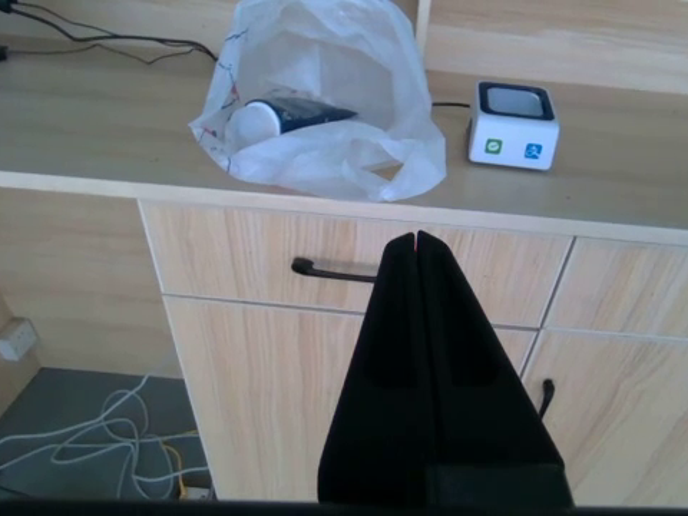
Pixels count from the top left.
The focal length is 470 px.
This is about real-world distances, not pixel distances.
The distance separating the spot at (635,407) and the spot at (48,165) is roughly 29.9 in.
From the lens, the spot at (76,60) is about 32.2 in away.
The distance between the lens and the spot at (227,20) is 33.2 in.
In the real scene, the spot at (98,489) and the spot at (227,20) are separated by 43.7 in, point to point.
